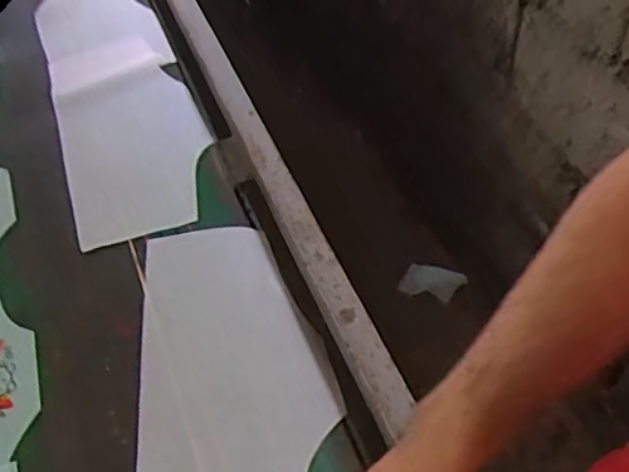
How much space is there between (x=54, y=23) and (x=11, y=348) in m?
0.508

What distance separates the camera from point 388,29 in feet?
4.418

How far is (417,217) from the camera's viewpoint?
1634 mm

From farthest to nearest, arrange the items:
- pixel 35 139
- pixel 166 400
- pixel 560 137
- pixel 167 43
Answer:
pixel 560 137, pixel 167 43, pixel 35 139, pixel 166 400

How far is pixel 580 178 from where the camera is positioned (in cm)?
105.6

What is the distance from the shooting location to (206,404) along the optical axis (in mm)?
620

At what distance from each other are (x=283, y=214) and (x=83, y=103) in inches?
12.28

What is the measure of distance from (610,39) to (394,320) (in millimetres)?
890

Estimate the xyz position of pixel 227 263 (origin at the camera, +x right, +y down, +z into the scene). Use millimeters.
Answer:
(-86, 27, 695)

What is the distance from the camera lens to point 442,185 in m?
1.628

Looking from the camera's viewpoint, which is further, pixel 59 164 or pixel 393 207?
pixel 393 207

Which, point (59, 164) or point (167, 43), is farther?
point (167, 43)

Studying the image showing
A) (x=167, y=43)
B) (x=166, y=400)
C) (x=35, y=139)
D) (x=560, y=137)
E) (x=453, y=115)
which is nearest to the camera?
(x=166, y=400)

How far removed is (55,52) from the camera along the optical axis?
933 millimetres

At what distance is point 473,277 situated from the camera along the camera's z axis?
5.460ft

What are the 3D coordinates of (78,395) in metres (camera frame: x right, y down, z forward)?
(-0.214, 0.145, 0.638)

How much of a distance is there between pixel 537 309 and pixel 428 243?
1229 mm

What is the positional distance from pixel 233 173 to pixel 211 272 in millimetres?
154

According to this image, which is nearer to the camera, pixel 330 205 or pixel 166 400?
pixel 166 400

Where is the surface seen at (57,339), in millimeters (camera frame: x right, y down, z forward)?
(-246, 99, 673)

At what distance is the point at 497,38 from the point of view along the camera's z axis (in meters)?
1.161

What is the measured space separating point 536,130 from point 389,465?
0.781 m

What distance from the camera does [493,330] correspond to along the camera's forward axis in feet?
1.496
